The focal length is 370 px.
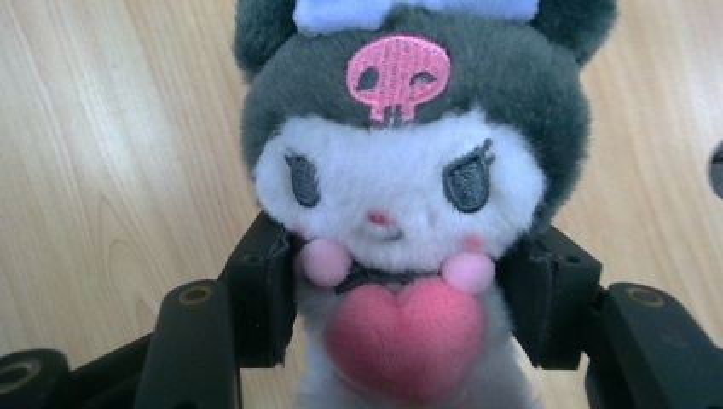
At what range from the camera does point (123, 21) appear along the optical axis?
0.769ft

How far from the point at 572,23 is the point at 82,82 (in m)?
0.278

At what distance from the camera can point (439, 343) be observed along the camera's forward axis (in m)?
0.070

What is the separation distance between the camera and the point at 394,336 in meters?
0.071

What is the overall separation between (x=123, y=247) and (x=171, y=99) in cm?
10.2

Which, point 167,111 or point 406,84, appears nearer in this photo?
point 406,84

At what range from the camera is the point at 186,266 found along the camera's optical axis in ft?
0.796

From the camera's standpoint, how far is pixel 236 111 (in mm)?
239

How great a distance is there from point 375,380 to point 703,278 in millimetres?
296

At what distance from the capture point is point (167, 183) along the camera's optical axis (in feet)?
0.787

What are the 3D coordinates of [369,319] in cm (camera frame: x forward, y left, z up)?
(7.3, -0.2, -2.3)

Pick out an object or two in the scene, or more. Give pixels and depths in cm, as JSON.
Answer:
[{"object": "small plush toy", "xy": [401, 212], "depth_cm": 7.3}]

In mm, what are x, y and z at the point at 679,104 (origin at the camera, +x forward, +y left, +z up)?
(248, -214, 67)

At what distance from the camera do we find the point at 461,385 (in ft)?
0.239

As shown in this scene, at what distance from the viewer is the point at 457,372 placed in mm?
71

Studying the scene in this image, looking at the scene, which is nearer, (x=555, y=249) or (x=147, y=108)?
(x=555, y=249)

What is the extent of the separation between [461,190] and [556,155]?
0.065 feet

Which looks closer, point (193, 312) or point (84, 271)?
point (193, 312)
